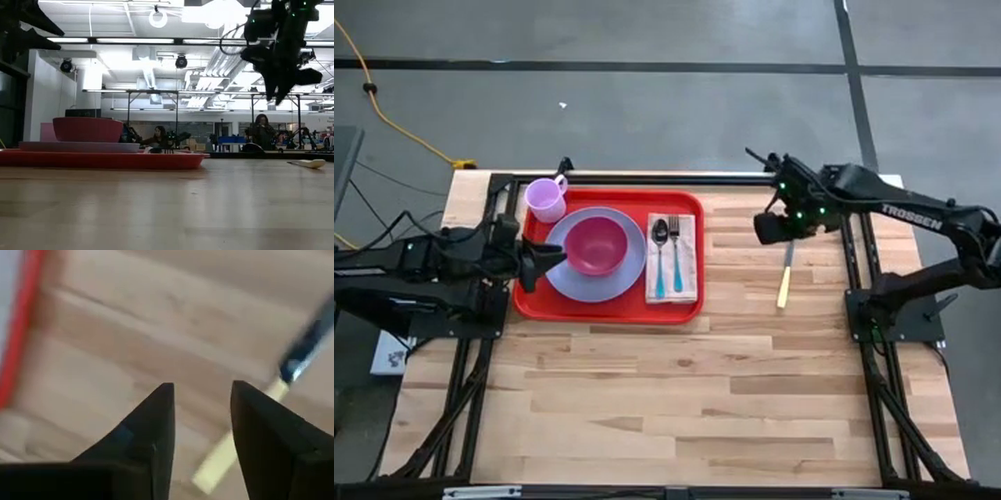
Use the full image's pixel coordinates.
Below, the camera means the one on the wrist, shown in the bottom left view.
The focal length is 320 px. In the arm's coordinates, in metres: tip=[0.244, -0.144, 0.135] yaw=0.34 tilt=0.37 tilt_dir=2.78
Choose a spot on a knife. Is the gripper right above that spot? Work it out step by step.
Knife: at (312, 349)
Going straight down, the gripper lands at: (239, 341)
Gap right in the image: about 0.053 m
Gap up in the image: about -0.005 m
Image right, in the arm's axes = (cos(yaw), sin(yaw)) = (cos(0.34), sin(0.34)) = (0.943, 0.333)
Image up, in the arm's axes = (-sin(yaw), cos(yaw)) = (-0.333, 0.943)
Move = gap right * image right + gap up * image up = 0.053 * (0.943, 0.333) + (-0.005) * (-0.333, 0.943) = (0.052, 0.013) m
Goal = tip + move = (0.244, -0.144) + (0.052, 0.013) = (0.296, -0.131) m
Length of the move = sqrt(0.052^2 + 0.013^2) = 0.054 m
Lined up (within 0.02 m)? 0.054 >= 0.02, so no
